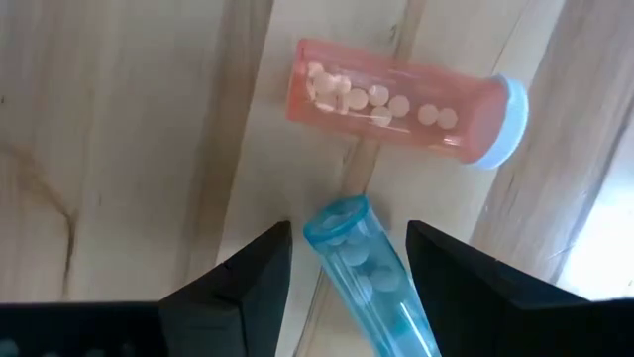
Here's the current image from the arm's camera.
**Question:** Is the white cap at (x=505, y=145) the wrong answer to 'which is more to the right in this image, the white cap at (x=505, y=145) or the small blue translucent bottle at (x=344, y=232)?'
a: yes
b: no
**Answer:** b

**Question:** To grab the small blue translucent bottle at (x=344, y=232) from the side while staying clear of the white cap at (x=505, y=145), approach from its left or right side, camera's view?
a: left
b: right
**Answer:** a

**Question:** If each object's y is its pixel distance from the top edge of the image, which is farther from zero, the small blue translucent bottle at (x=344, y=232) or the white cap at (x=505, y=145)?
a: the white cap
b: the small blue translucent bottle
**Answer:** b

